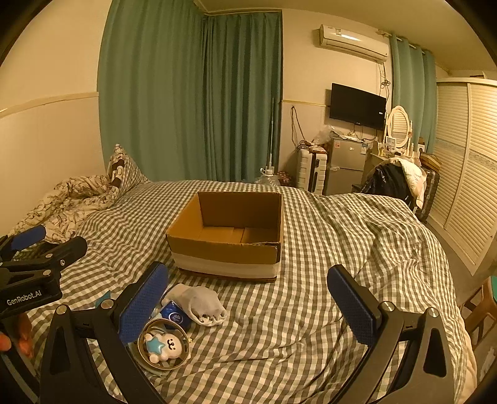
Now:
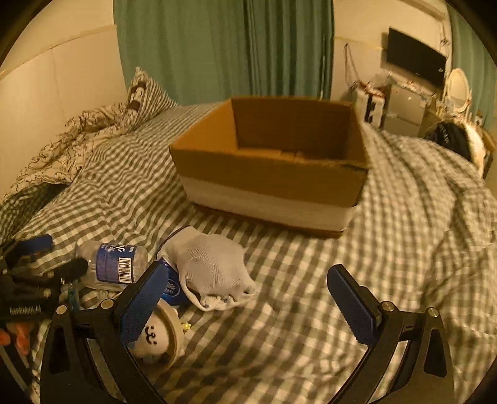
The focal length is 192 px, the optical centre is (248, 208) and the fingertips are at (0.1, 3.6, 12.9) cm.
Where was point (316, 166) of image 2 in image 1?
[251, 246]
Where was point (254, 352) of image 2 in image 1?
[232, 347]
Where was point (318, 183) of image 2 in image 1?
[254, 254]
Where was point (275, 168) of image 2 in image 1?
[229, 249]
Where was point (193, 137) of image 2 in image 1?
[178, 227]
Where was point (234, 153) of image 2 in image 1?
[205, 239]
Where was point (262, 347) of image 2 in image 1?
[236, 344]
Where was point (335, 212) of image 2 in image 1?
[266, 267]
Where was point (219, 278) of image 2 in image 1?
[207, 306]
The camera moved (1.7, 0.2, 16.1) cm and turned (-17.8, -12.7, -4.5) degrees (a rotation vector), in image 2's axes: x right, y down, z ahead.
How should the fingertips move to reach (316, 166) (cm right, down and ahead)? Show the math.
Same point in image 1: (251, 246)
Lens distortion: too large to triangulate
Depth by eye ≈ 15.2 cm
Right of the camera ≈ 5.8 cm
Down from the camera ≈ -3.5 cm
From the fingertips = (right, down, depth) − fingertips = (5.8, -3.5, 15.2) − (0.1, 3.6, 12.9) = (5.7, -7.1, 2.3) cm
Would closing now pinch that exact spot? no
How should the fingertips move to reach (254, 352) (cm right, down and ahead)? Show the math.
Same point in image 1: (232, 347)
Lens distortion: too large to triangulate
Depth by eye ≈ 13.9 cm
Right of the camera ≈ 0.6 cm
Down from the camera ≈ 13.2 cm
From the fingertips = (right, down, depth) − fingertips = (0.6, 13.2, 13.9) − (0.1, 3.6, 12.9) = (0.5, 9.6, 1.0) cm
Would closing now pinch that exact spot? no
